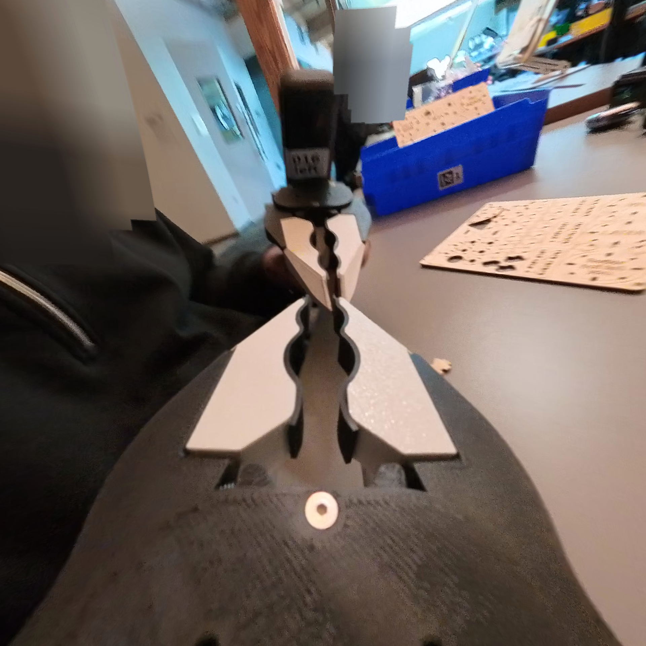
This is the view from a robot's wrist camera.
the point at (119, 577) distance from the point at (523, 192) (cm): 53.6
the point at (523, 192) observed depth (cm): 39.9
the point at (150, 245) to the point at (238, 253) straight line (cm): 10.9
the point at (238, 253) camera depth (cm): 37.3
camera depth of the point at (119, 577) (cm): 4.2
